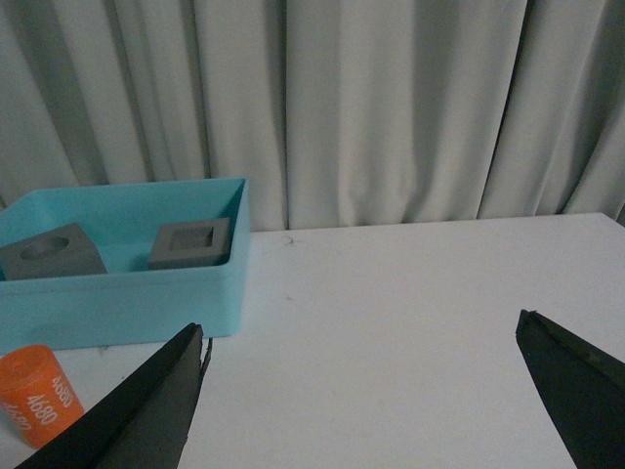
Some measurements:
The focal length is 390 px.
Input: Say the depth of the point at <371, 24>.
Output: approximately 19.0 inches
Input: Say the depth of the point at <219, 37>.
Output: approximately 18.6 inches
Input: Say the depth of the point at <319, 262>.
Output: approximately 22.2 inches
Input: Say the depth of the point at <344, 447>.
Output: approximately 13.0 inches
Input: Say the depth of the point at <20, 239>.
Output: approximately 20.7 inches
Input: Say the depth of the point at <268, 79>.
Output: approximately 20.2 inches
